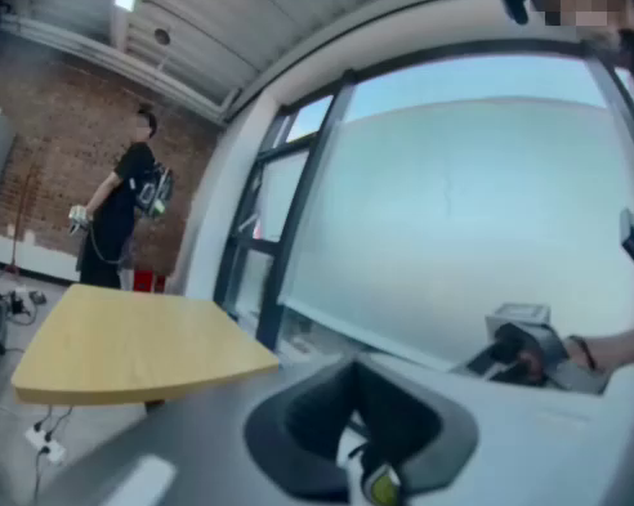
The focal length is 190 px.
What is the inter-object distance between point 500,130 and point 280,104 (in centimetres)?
212.9

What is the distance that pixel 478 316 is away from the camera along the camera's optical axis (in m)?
0.509

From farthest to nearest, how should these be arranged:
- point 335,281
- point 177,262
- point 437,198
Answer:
point 177,262
point 335,281
point 437,198

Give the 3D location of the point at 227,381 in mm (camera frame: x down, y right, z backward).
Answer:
(294, -218, -394)

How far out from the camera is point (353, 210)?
0.991m

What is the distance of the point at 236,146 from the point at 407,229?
5.845 ft

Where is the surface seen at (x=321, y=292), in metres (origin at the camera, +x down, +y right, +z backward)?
(0.212, 0.021, -1.022)

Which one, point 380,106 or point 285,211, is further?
point 285,211

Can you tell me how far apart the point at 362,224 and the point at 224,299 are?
1.599 metres

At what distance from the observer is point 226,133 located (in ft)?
7.804

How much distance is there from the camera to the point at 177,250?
8.084 ft

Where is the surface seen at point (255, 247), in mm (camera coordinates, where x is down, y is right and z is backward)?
(-42, -488, -1554)

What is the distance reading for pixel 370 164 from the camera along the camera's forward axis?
3.232ft

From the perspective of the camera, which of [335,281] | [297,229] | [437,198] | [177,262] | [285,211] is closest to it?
[437,198]

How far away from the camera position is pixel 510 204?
48.9cm

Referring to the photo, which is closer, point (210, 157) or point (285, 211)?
point (285, 211)

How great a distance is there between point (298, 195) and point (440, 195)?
0.795 meters

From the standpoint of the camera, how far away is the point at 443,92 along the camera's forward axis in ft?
2.510

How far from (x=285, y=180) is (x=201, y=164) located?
5.639ft

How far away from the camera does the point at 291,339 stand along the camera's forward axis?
1.272 meters

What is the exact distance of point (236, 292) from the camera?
75.88 inches

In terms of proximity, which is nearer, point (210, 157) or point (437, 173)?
point (437, 173)

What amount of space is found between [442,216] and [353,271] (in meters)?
0.467
